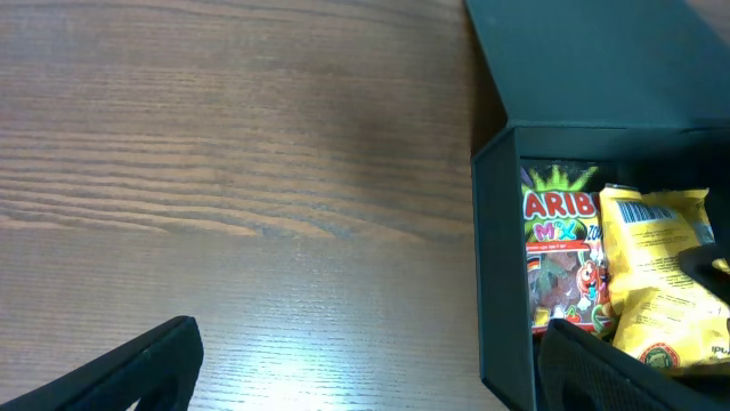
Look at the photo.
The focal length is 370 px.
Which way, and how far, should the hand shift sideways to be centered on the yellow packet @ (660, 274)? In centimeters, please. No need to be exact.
About 21 cm right.
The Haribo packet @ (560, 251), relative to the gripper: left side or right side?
Right!
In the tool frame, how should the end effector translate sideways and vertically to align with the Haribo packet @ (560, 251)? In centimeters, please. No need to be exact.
It's 15 cm right and 8 cm down.
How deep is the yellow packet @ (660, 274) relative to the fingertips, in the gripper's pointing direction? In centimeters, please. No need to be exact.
15 cm.
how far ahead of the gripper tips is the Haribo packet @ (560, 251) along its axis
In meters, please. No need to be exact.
That'd be 0.17 m.
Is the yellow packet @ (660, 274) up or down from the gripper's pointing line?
The gripper should go down.
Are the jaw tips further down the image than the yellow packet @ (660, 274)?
Yes.
